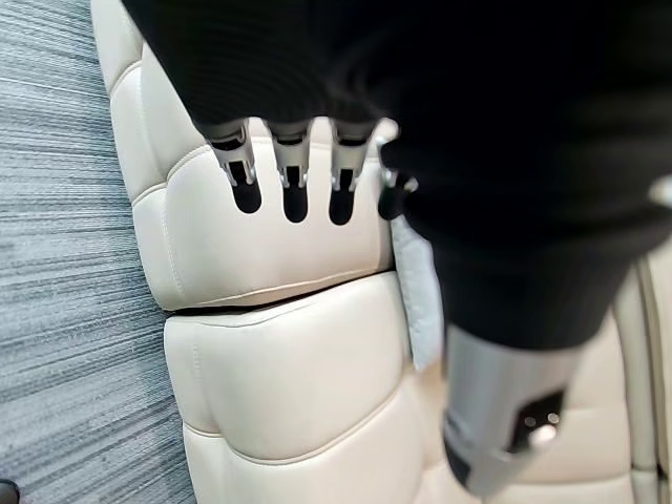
(1) What's the range from the camera to the surface at (615, 277)? Report lengths in m.
Solution: 0.064 m
(2) quick q: the surface at (647, 319) under 2 m from the cam? Write 1 for yes and 0 for no.
Solution: 1
(3) Is the surface at (254, 446) at a shallower depth than the surface at (152, 483)? Write 1 for yes and 0 for no.
Solution: 1
(4) What's the distance to the surface at (299, 349) from the camera position? Report lengths in m.
Solution: 0.490 m
(5) what is distance of the surface at (195, 140) to the camera
Report lengths in m.
Solution: 0.429 m
(6) What distance separates the surface at (64, 148) from the camera? Report lengths in m.
Solution: 0.620 m
(7) How far off is the surface at (299, 349) from the surface at (615, 277)? Report lengths in m.
Solution: 0.457 m
(8) What is the Euclidean distance between the surface at (647, 319) and the surface at (254, 446)? Report lengths in m.
Solution: 0.878 m
